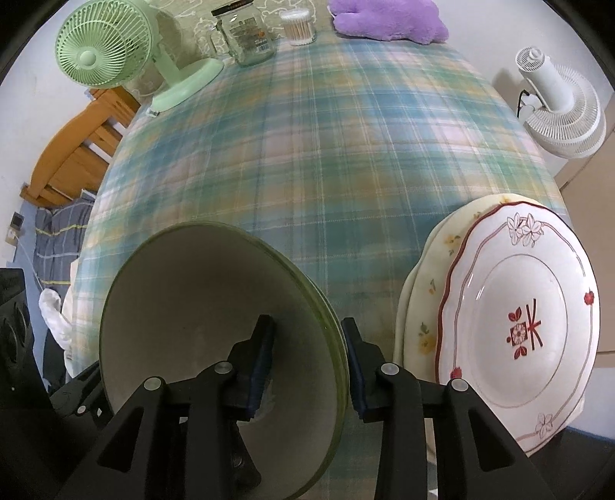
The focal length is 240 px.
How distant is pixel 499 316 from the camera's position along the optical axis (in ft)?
0.40

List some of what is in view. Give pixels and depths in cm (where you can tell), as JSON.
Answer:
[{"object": "green desk fan", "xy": [100, 53]}, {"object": "plaid tablecloth", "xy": [307, 153], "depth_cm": 22.0}, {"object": "cream floral plate", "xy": [423, 307], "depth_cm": 12.1}, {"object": "purple plush", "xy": [384, 19]}, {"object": "white floor fan", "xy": [557, 107]}, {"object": "cotton-swab tub", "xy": [298, 27]}]

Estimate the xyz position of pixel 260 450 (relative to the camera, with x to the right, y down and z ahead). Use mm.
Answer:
(-24, 102, 97)

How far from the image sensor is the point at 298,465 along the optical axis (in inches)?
2.99

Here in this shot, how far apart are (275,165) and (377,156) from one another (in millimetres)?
102

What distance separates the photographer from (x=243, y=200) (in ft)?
0.71

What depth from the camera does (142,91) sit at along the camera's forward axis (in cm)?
39.5

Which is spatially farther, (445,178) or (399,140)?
(399,140)

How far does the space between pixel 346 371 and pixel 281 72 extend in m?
0.40

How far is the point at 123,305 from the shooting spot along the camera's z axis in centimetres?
10.2

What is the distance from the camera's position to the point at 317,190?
205 mm

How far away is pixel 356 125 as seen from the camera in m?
0.22

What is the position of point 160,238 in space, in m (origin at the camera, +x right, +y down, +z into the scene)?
(-0.070, -0.012, 0.098)

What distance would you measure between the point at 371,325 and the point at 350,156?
0.15 metres

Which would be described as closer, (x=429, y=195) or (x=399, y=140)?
(x=429, y=195)

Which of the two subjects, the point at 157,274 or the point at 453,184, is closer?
the point at 157,274

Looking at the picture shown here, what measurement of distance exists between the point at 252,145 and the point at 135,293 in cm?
20.2

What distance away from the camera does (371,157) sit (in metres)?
0.20
